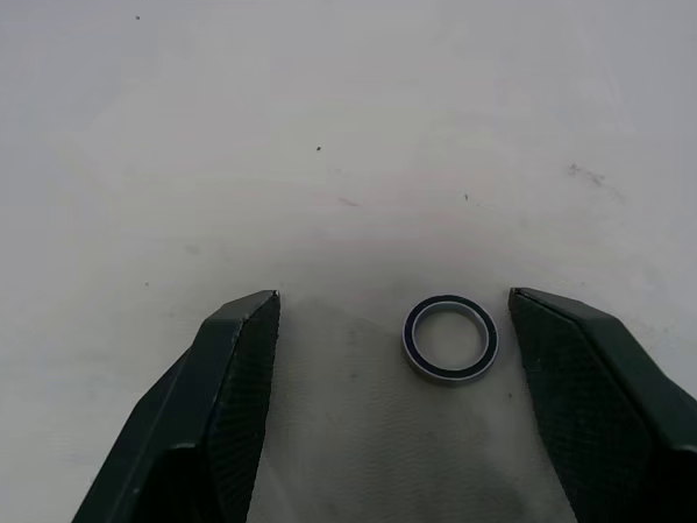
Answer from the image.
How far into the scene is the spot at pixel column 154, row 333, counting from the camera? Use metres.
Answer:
0.104 metres from the camera.
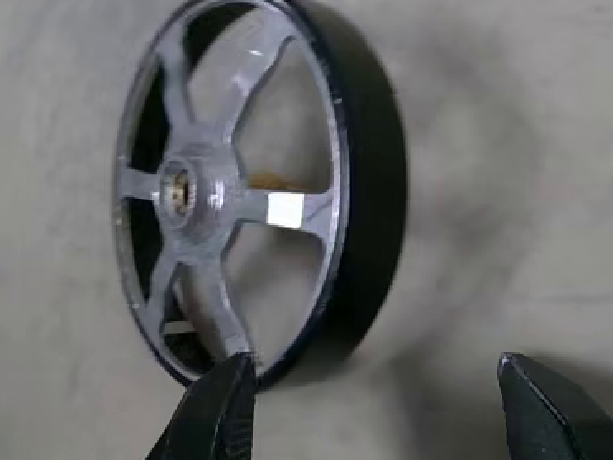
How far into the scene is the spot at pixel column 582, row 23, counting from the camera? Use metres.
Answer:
0.113 metres from the camera.
